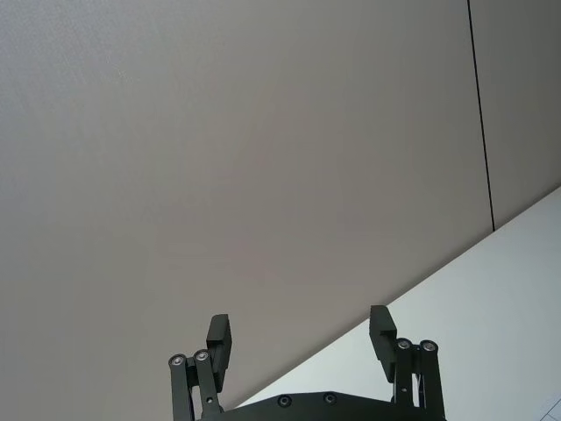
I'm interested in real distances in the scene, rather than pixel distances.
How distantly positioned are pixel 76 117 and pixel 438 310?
413mm

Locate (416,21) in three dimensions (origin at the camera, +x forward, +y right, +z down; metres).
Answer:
(0.409, 0.161, -0.219)

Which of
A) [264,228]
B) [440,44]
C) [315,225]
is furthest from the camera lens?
[440,44]

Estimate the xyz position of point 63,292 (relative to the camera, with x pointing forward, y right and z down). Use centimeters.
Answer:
(27.4, -17.5, 7.0)

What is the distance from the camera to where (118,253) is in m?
0.289

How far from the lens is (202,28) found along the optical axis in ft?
0.966

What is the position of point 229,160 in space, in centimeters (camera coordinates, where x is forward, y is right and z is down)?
(32.3, -4.9, -4.1)

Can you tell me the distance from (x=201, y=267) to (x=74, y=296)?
10.5 cm

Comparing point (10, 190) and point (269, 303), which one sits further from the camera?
point (269, 303)

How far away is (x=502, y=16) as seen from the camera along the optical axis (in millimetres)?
483

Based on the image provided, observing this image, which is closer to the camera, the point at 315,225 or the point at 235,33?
the point at 235,33

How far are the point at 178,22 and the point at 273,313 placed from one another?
29.2 centimetres

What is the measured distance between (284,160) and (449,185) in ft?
0.868

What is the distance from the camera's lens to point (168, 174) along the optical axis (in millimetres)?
299

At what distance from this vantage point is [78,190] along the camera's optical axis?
269mm

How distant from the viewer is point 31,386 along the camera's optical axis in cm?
27.3

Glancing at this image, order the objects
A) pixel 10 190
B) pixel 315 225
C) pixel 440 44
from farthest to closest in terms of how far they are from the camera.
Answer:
1. pixel 440 44
2. pixel 315 225
3. pixel 10 190

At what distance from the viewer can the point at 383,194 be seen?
422 millimetres

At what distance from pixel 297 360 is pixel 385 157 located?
25.7 cm

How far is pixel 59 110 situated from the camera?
0.255 meters

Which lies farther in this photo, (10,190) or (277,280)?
(277,280)

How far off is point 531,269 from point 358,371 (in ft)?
0.874

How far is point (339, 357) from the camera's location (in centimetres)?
37.3
